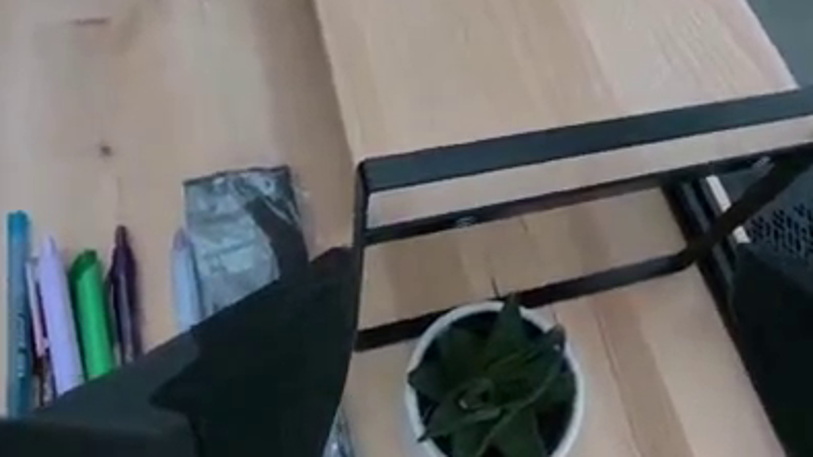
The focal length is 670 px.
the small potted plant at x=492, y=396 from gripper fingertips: 17.2 cm
